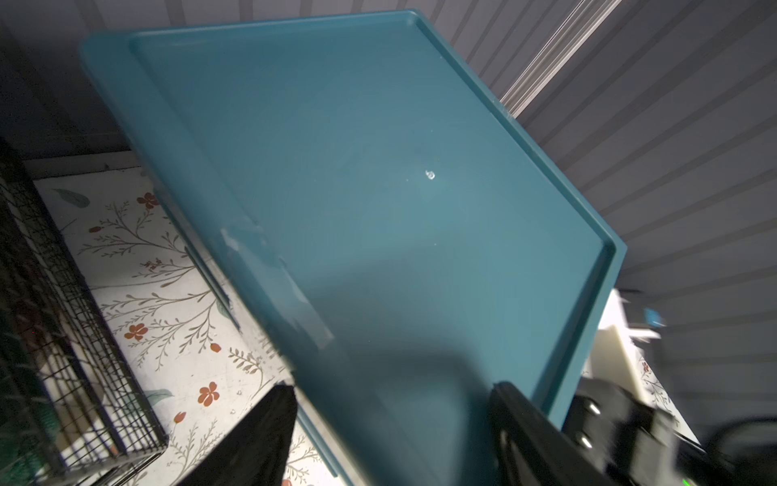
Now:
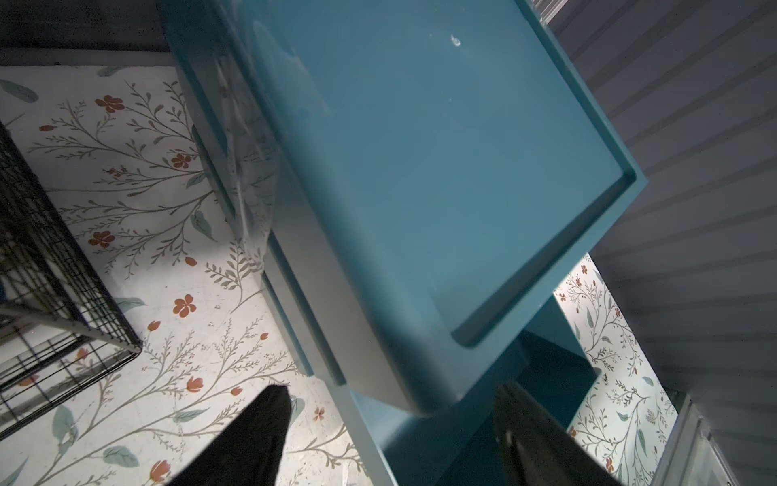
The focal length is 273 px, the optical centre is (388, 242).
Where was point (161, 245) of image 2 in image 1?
[189, 333]
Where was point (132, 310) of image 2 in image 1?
[160, 403]
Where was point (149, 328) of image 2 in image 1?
[175, 420]
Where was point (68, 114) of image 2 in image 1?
[113, 214]
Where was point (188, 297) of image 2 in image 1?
[212, 384]
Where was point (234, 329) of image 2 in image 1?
hidden
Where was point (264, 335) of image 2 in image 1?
hidden
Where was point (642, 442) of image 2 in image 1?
out of view
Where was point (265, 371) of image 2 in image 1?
hidden
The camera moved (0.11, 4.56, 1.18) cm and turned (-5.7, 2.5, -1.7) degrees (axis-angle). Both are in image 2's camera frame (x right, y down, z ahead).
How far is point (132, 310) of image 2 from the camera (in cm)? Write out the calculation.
Same point in image 1: (160, 403)
Lens distortion: small, but non-square pixels can throw off triangulation
Depth ≈ 21.5 cm
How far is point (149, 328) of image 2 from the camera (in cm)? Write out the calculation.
Same point in image 1: (175, 420)
Lens distortion: small, but non-square pixels can throw off triangulation
Depth ≈ 21.7 cm
